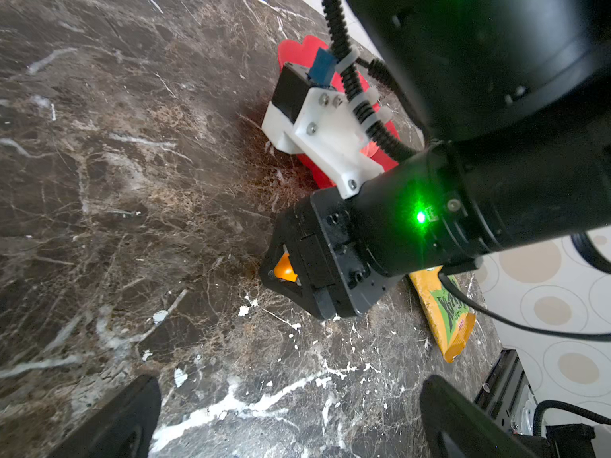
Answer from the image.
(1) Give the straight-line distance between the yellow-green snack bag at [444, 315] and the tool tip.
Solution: 0.384 metres
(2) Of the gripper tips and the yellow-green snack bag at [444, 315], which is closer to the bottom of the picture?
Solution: the gripper tips
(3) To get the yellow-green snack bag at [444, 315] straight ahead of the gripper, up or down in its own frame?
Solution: down
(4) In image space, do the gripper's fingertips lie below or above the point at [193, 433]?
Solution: above
